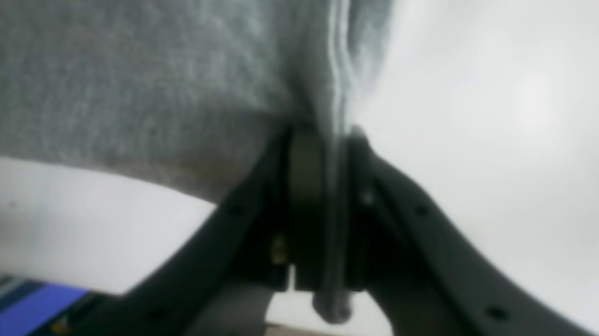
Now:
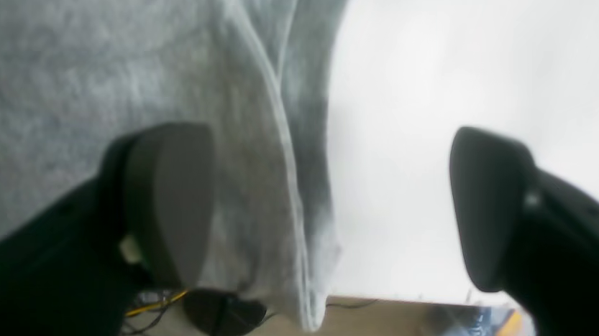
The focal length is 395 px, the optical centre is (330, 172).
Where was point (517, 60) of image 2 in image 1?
out of view
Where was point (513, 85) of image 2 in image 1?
out of view
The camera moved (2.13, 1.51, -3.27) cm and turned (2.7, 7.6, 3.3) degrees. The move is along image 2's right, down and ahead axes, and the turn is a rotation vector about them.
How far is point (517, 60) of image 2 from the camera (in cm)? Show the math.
In image 1: out of view, so can't triangulate
Depth by eye ≈ 17.8 cm
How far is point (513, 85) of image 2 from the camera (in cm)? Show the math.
In image 1: out of view, so can't triangulate
Depth by eye ≈ 18.0 cm
